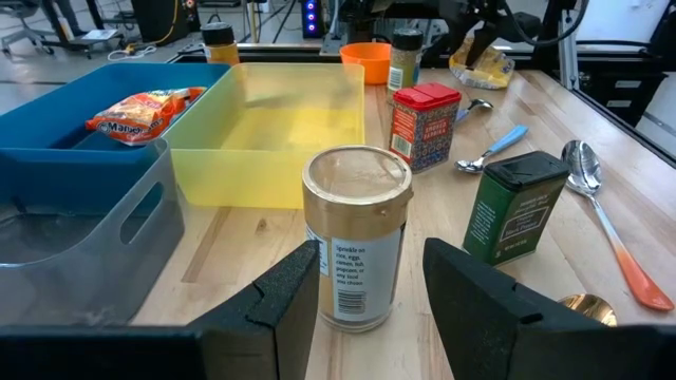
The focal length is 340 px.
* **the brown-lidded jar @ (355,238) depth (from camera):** 17 cm.
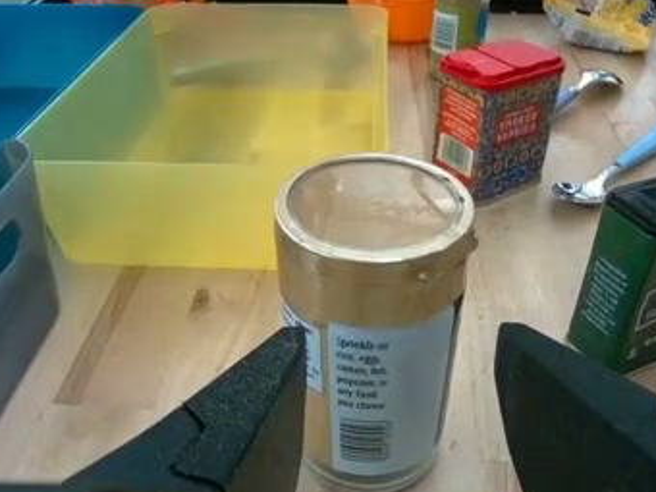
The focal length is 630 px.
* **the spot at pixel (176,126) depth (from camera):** 47 cm.
